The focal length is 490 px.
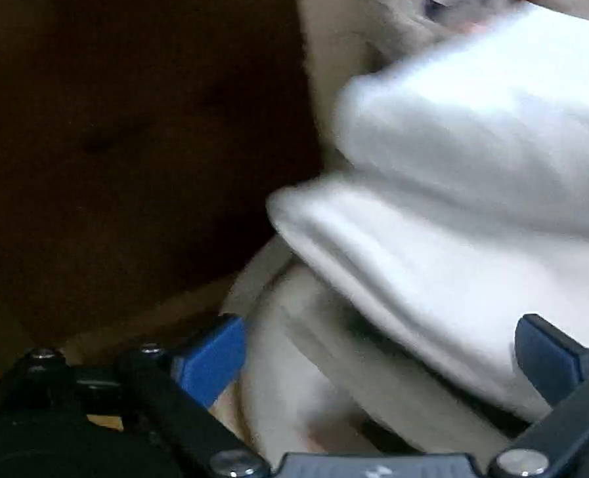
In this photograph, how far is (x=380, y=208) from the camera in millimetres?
212

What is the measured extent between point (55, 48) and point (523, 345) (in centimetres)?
34.0

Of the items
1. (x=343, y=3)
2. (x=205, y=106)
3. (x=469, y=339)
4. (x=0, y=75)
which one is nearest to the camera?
(x=469, y=339)

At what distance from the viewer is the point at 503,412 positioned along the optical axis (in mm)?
173

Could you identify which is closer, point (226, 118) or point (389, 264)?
point (389, 264)

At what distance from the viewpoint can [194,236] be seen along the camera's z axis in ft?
1.467

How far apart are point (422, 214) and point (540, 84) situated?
0.248 feet

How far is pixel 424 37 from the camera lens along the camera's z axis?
509 mm

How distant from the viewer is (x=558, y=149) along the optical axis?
0.506ft

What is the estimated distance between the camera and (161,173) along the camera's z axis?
0.399 meters

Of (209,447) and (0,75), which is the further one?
(0,75)

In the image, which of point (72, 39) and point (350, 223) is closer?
point (350, 223)

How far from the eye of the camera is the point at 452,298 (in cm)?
16.9

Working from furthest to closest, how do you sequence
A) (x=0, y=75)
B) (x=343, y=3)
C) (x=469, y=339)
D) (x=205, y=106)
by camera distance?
(x=343, y=3), (x=205, y=106), (x=0, y=75), (x=469, y=339)

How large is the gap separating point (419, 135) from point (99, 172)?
0.277m

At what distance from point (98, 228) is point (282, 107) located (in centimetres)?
19.1

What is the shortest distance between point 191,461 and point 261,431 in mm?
372

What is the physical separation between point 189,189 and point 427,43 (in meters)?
0.311

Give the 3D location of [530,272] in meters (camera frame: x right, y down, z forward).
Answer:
(0.084, 0.013, 0.161)

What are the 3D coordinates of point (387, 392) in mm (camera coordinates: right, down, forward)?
(47, 81, 246)

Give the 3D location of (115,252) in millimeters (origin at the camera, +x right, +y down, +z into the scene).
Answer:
(-161, 13, 418)

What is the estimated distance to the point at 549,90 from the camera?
0.172 m

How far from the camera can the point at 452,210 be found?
0.195 m
